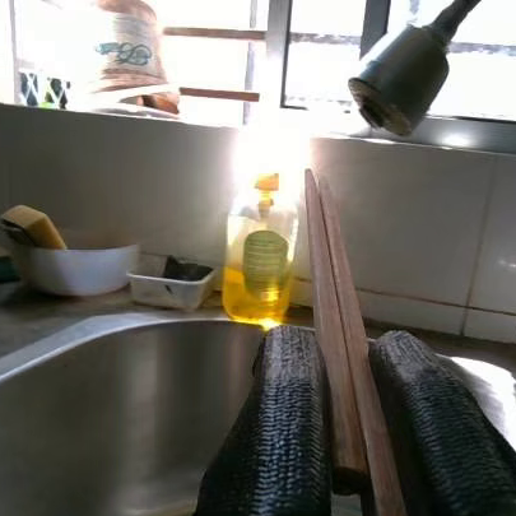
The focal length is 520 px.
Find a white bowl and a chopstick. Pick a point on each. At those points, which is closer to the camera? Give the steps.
White bowl: pixel (79, 273), depth ≈ 51.3 cm
Chopstick: pixel (382, 508), depth ≈ 6.7 cm
Compare the depths: 6.7 < 51.3
Answer: chopstick
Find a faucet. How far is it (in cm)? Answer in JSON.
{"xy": [405, 70], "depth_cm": 27.1}
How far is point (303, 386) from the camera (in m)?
0.074
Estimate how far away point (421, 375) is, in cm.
7.8
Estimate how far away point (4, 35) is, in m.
0.756
